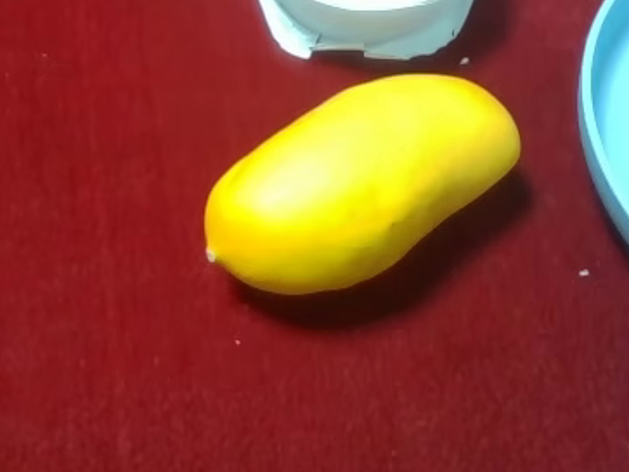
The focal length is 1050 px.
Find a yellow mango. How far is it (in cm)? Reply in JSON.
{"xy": [317, 212], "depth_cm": 34.0}
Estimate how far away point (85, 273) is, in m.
0.383
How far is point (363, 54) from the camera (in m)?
0.430
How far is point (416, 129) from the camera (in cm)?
35.6
